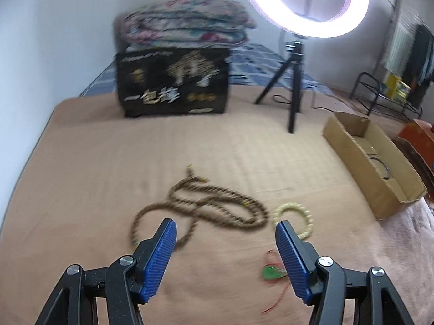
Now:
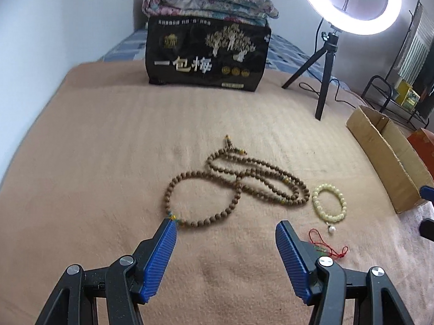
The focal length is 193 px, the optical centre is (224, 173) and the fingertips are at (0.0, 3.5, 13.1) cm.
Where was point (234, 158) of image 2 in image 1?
[195, 187]
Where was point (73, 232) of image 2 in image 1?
[63, 258]
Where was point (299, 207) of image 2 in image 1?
[258, 229]
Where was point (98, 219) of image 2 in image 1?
[81, 247]
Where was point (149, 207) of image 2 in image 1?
[121, 237]
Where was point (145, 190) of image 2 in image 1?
[117, 222]
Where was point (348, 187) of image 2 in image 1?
[318, 200]
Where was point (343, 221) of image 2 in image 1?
[308, 239]
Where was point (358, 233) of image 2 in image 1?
[327, 249]
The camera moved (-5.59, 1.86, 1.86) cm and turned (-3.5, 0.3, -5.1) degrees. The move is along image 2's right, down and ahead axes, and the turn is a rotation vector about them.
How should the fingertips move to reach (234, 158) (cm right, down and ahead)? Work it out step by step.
In image 1: (195, 187)
Lens distortion: small
With the camera's turn undone = (195, 187) rotated by (3.5, -0.3, 5.1) degrees = (193, 173)
Shift in x = 193 - 234 = -41 px
Pixels from centre = 193 - 224 = -31 px
Depth = (focal length * move right - pixels from centre * move ahead) / shift = (193 * (-5.59) - (-31) * 1.86) / (-41) = (-1078.87 - (-57.66)) / (-41) = -1021.21 / (-41) = 24.9 cm
Right of the camera = (x - centre x) * depth / focal length = (234 - 224) * 24.9 / 193 = 1.3 cm
Down from the camera = (y - centre y) * depth / focal length = (158 - 173) * 24.9 / 193 = -1.9 cm
From the fingertips = (right, down, depth) - fingertips = (1.3, -1.9, 24.9) - (0.0, 3.5, 13.1) = (1.3, -5.4, 11.8) cm
Would the fingertips close on that exact spot? no
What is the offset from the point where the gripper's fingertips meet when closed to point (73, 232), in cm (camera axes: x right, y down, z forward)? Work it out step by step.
In image 1: (63, 258)
Lens distortion: too large to triangulate
Depth by eye: about 14.9 cm
Right of the camera: about -15.8 cm
Down from the camera: about 6.2 cm
From the fingertips = (right, down, depth) - fingertips = (-15.8, 6.2, 14.9) - (0.0, 3.5, 13.1) = (-15.8, 2.7, 1.8) cm
Would the fingertips close on that exact spot? no
